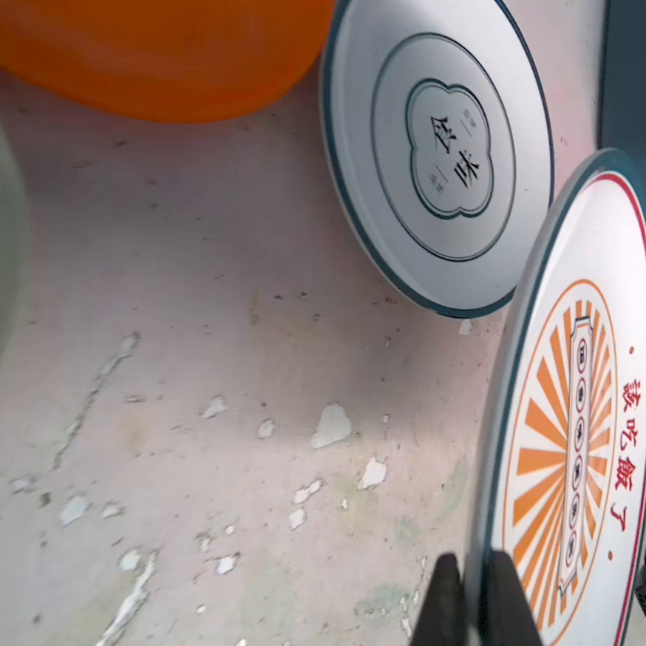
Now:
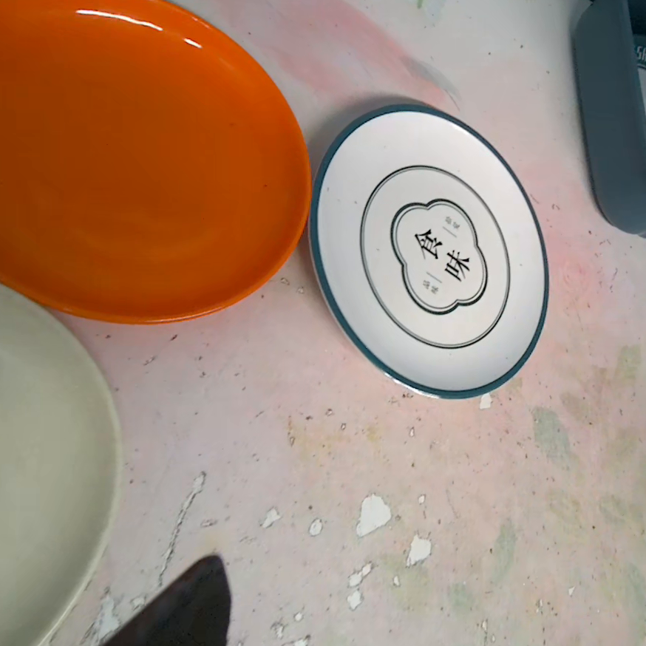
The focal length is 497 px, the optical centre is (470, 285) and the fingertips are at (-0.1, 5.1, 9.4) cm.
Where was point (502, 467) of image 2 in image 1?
[468, 401]
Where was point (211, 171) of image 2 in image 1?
out of view
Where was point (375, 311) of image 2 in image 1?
[376, 191]
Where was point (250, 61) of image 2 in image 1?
out of view
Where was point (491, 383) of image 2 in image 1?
[477, 310]
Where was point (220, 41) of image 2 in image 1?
out of view
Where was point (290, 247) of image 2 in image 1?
[291, 77]
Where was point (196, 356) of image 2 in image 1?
[147, 178]
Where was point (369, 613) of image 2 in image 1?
[309, 535]
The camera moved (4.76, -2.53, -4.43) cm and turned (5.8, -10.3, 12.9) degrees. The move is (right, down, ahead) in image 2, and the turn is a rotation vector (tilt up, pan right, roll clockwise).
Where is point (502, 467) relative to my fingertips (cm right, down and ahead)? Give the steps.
Same point in image 1: (468, 401)
Lens distortion: small
Corrected for the turn = (468, 401) rotated by (-5.8, 10.3, -12.9) degrees = (592, 445)
Disparity in x = 592 − 502 = 90 px
Pixels from centre = 592 − 470 = 122 px
Depth = (focal length × move right − pixels from centre × move ahead) ÷ disparity = (497 × 4.76 − 122 × (-4.43)) ÷ 90 = (2365.72 − (-540.46)) ÷ 90 = 2906.18 ÷ 90 = 32.3 cm
Right of the camera ≈ 2.1 cm
Down from the camera ≈ 11.0 cm
Offset = (right, down, depth) − fingertips = (2.1, 11.0, 32.3) − (-0.1, 5.1, 9.4) = (2.2, 5.9, 22.9) cm
Between the fingers? no
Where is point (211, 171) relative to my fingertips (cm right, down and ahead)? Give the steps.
Same point in image 1: out of view, so can't triangulate
Depth ≈ 25.4 cm
Right of the camera ≈ -13.3 cm
Down from the camera ≈ -5.5 cm
Offset = (right, down, depth) − fingertips = (-13.3, -5.5, 25.4) − (-0.1, 5.1, 9.4) = (-13.2, -10.6, 16.0) cm
Between the fingers? no
